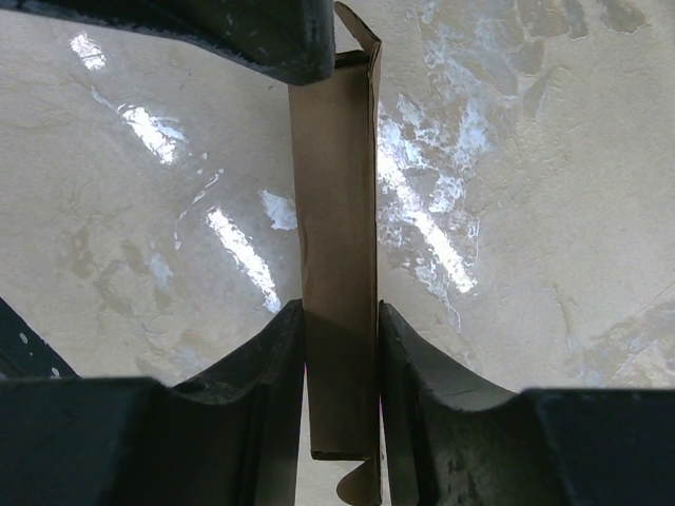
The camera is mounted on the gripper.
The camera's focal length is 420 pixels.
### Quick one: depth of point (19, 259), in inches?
Roughly 8 in

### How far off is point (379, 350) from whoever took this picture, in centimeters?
Roughly 13 cm

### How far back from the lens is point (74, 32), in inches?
Roughly 7 in

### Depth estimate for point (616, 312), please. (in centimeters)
Roughly 23 cm

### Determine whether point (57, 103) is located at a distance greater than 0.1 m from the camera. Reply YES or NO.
YES

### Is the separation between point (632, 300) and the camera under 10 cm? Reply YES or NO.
NO

